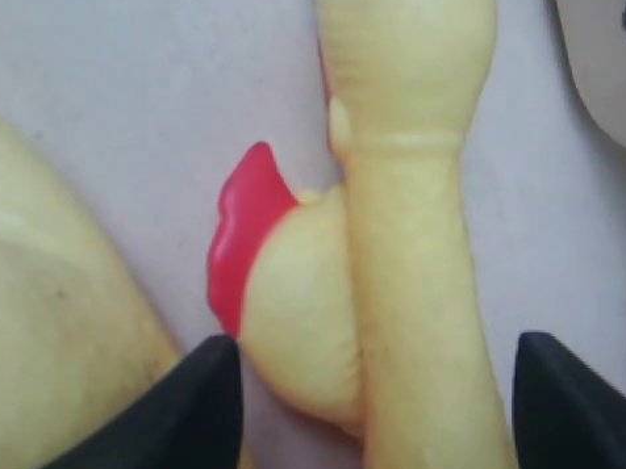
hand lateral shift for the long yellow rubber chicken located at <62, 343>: 5 centimetres to the left
